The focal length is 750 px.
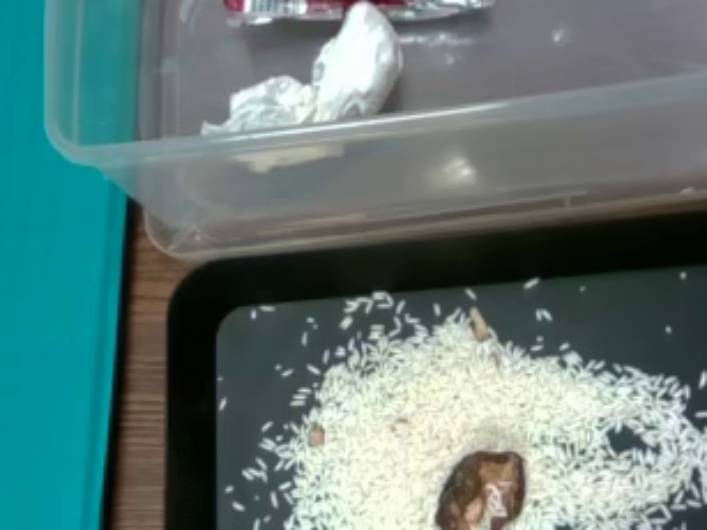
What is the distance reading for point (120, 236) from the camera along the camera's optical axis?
36.9 centimetres

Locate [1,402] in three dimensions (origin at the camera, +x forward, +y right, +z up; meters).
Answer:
(0.356, -0.176, -0.068)

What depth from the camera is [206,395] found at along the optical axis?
1.125 feet

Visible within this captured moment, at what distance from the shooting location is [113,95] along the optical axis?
35.5 centimetres

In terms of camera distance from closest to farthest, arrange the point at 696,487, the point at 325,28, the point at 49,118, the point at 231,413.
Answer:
the point at 49,118 < the point at 696,487 < the point at 231,413 < the point at 325,28

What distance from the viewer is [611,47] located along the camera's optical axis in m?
0.382

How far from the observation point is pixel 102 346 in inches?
14.12

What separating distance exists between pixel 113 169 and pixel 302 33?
15.8cm

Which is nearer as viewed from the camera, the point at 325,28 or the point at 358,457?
the point at 358,457

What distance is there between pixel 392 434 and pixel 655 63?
21.8 centimetres

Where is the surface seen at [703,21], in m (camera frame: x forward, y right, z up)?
(0.380, 0.167, 0.116)

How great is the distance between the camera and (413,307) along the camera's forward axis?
349 millimetres

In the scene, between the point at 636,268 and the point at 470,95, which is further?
the point at 470,95

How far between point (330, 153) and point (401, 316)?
9.2cm

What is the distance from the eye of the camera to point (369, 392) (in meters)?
0.336

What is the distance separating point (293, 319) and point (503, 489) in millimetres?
121

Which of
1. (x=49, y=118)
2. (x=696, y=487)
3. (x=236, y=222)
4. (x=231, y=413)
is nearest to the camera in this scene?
(x=49, y=118)

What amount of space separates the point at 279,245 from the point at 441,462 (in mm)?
127

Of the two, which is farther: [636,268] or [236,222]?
[236,222]

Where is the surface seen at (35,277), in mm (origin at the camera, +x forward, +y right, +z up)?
(379, -167, -6)

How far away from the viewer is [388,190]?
1.121ft

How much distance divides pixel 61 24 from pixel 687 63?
28.6cm

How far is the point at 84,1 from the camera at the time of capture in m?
0.329
